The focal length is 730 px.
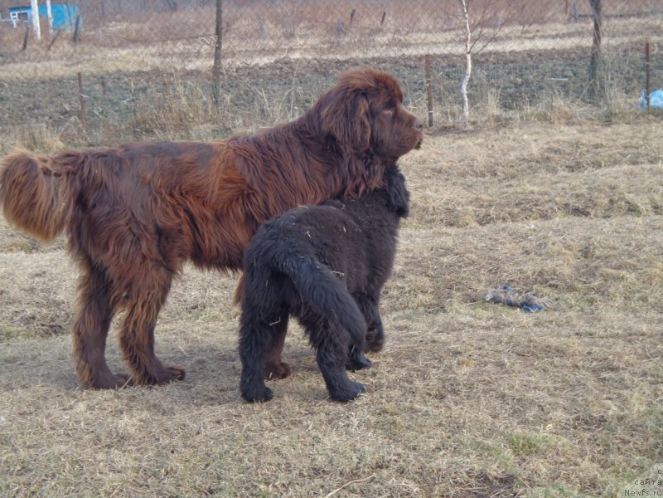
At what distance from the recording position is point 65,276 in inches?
271

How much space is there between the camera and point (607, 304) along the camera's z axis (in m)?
5.72

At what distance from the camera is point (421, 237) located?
7.46m

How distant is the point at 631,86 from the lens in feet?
43.2

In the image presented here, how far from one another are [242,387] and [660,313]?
126 inches

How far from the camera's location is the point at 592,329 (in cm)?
503

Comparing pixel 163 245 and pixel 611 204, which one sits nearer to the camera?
pixel 163 245

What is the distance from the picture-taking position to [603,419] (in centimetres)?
374

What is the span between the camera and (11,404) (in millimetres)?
4375

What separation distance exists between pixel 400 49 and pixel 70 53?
24.2ft

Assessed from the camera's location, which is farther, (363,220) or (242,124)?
(242,124)

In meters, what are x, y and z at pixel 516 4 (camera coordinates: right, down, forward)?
(4.32, -5.69, 17.06)

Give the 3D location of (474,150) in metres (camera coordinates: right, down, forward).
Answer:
(1.99, -1.36, 10.17)

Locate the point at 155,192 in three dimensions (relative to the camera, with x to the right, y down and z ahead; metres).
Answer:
(-1.10, -0.35, 4.55)

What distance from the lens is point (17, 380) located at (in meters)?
4.88

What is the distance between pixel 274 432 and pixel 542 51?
16.1 m

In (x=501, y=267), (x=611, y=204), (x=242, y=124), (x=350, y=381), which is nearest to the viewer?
(x=350, y=381)

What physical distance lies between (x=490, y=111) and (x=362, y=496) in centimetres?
944

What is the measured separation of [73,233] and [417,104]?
9.24 m

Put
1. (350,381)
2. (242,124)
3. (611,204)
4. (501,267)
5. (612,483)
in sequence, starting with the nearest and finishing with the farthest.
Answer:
1. (612,483)
2. (350,381)
3. (501,267)
4. (611,204)
5. (242,124)

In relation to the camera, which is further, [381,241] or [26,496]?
[381,241]

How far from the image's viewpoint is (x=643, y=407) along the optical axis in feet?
12.5

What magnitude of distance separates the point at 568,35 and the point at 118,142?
12275 millimetres
